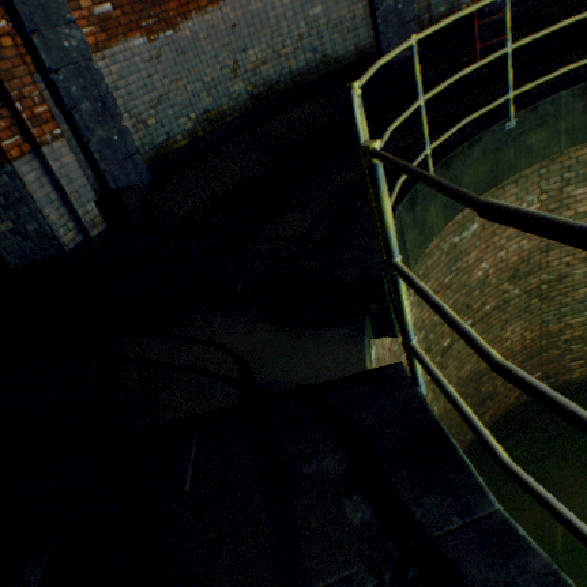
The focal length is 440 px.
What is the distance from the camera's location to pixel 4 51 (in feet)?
13.2

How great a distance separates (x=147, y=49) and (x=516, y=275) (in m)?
6.04

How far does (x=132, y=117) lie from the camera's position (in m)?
5.53

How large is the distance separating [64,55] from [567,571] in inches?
545

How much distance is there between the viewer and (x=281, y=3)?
6800 mm

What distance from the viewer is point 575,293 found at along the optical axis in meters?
7.22

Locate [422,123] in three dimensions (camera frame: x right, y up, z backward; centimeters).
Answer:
(116, 158, -424)

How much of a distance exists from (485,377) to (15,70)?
7.56 metres

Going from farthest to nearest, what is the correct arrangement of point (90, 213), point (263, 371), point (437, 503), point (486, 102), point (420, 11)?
1. point (420, 11)
2. point (486, 102)
3. point (90, 213)
4. point (263, 371)
5. point (437, 503)

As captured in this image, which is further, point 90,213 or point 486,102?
point 486,102

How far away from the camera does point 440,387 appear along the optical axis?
193 centimetres

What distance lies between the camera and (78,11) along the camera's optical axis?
4.82 metres

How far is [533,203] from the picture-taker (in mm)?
6319

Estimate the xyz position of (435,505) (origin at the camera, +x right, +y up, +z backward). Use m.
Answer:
(0.53, -0.82, -1.76)

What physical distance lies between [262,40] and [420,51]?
9.39ft

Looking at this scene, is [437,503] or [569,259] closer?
[437,503]

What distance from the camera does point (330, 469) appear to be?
2.01 m

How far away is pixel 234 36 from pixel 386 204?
6.01 metres

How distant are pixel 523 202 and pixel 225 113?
4.40 m

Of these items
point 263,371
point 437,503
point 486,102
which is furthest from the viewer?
point 486,102

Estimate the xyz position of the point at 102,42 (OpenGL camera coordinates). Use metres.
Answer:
(-2.37, 3.09, -5.10)

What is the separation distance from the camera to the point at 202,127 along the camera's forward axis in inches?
253

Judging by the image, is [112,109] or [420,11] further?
[420,11]
